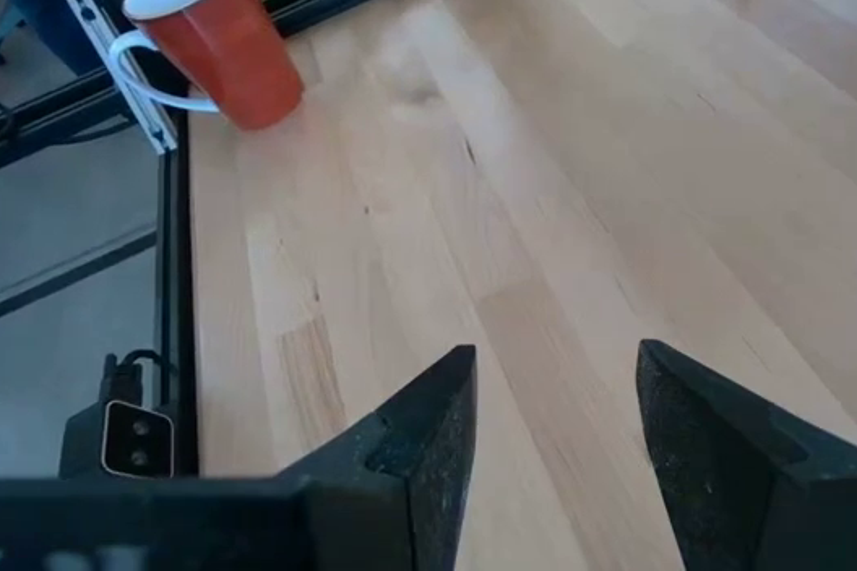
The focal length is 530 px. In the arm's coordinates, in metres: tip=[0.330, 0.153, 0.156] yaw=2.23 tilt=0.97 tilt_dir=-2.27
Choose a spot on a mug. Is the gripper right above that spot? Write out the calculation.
Mug: pixel (206, 25)
Where the gripper would land: (635, 511)
Error right in the image ≈ -0.273 m
Error up in the image ≈ 0.345 m
Image right, in the arm's axes = (cos(yaw), sin(yaw)) = (cos(2.23), sin(2.23)) = (-0.612, 0.790)
Image up, in the arm's axes = (-sin(yaw), cos(yaw)) = (-0.790, -0.612)
Move = error right × image right + error up × image up = -0.273 × (-0.612, 0.790) + 0.345 × (-0.790, -0.612) = (-0.105, -0.427) m
New position = tip + move = (0.330, 0.153) + (-0.105, -0.427) = (0.225, -0.274) m
Length of the move = √((-0.105)² + (-0.427)²) = 0.440 m
Lined up (within 0.02 m)? 0.440 ≥ 0.02, so no
